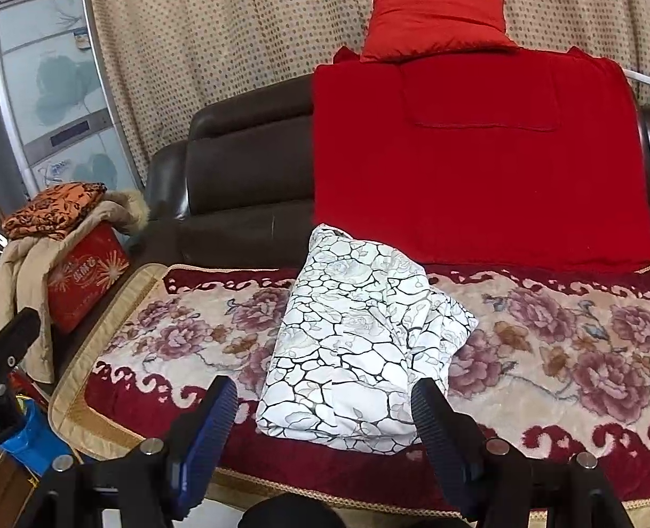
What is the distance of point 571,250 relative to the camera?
1.877 ft

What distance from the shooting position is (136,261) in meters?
0.875

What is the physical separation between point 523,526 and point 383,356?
33.4cm

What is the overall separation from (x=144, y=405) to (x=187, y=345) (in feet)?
0.507

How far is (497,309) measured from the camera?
0.481m

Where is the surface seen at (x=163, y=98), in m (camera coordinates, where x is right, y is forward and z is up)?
(-0.624, 1.057, 0.664)

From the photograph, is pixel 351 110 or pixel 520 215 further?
pixel 351 110

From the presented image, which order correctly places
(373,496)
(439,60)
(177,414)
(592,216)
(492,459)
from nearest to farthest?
1. (492,459)
2. (373,496)
3. (177,414)
4. (592,216)
5. (439,60)

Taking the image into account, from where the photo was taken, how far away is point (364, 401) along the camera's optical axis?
31.2 centimetres

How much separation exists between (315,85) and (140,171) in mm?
890

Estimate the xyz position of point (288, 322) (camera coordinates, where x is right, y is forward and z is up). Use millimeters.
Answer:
(-51, 448, -81)

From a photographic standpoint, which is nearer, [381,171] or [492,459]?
[492,459]

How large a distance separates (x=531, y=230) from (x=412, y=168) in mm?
303

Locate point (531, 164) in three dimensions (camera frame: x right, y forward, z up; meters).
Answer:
(0.464, 0.610, 0.235)

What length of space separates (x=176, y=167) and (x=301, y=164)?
1.759 feet

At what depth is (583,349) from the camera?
0.375m

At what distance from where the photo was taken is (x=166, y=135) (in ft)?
3.801

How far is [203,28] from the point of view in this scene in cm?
87.8

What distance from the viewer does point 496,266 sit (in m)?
0.602

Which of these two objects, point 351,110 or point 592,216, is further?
point 351,110

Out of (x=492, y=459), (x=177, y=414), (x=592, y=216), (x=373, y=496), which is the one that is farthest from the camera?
(x=592, y=216)

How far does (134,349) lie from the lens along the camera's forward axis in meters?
0.625

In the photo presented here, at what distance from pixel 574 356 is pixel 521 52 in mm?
716
